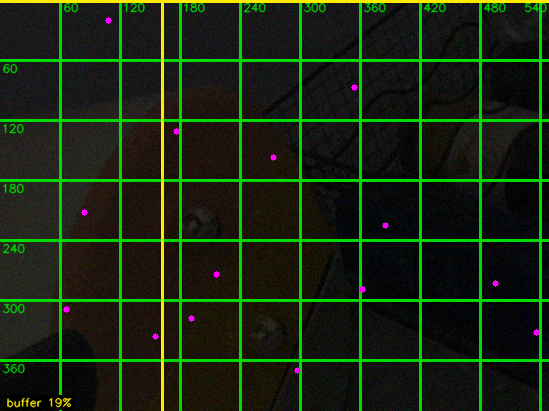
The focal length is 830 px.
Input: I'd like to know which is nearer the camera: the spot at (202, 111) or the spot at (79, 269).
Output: The spot at (79, 269).
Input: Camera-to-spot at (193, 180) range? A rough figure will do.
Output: I'd say 382 mm.
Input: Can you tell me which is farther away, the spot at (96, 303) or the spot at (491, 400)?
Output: Probably the spot at (491, 400).
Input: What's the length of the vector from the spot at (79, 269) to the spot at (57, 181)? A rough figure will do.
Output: Best guess: 47 mm.
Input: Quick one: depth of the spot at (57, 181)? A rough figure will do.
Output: The spot at (57, 181) sits about 347 mm away.
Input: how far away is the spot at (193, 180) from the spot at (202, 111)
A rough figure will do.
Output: 35 mm or so.
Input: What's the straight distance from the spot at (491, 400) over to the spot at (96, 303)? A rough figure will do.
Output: Roughly 272 mm.
